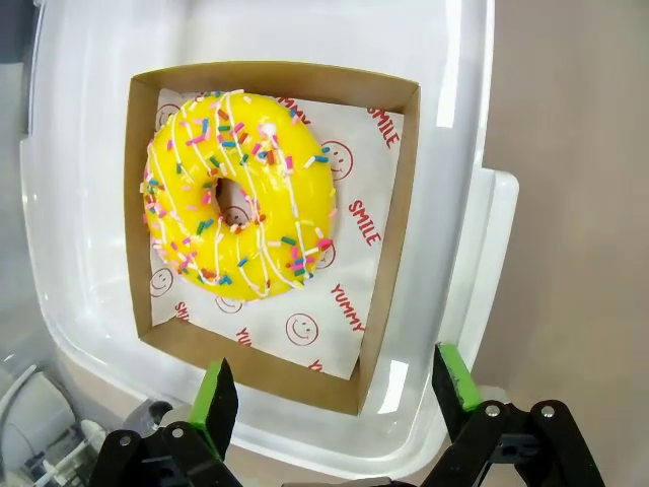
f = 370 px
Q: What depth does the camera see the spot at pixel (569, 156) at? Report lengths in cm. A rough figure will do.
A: 14 cm
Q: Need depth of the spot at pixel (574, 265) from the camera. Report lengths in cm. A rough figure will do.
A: 15 cm
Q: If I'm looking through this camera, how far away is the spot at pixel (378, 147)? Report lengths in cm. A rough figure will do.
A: 15 cm
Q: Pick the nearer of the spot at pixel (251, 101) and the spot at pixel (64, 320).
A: The spot at pixel (251, 101)
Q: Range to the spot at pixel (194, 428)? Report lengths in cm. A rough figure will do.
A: 9 cm
